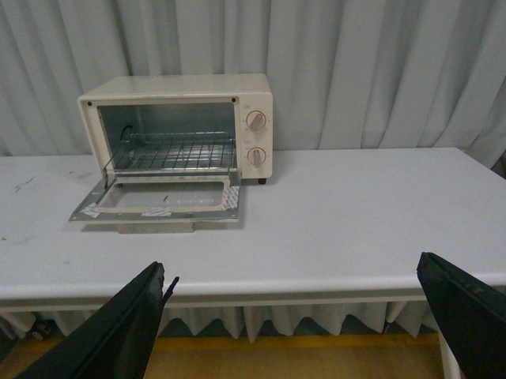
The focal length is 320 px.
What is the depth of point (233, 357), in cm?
101.2
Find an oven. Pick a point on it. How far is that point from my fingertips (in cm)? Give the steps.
Where the fingertips would meet: pixel (278, 264), depth ≈ 10.0 cm
Oven: pixel (176, 141), depth ≈ 78.2 cm
Ahead = object depth − fingertip depth = 78.2 − 10.0 = 68.2 cm
Right of the fingertips ≈ -19.9 cm
Down from the fingertips ≈ -15.1 cm
Distance = √(ahead² + right² + down²) = √(68.2² + (-19.9)² + (-15.1)²) = 72.6 cm
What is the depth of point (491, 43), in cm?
67.1
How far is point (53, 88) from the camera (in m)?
0.720
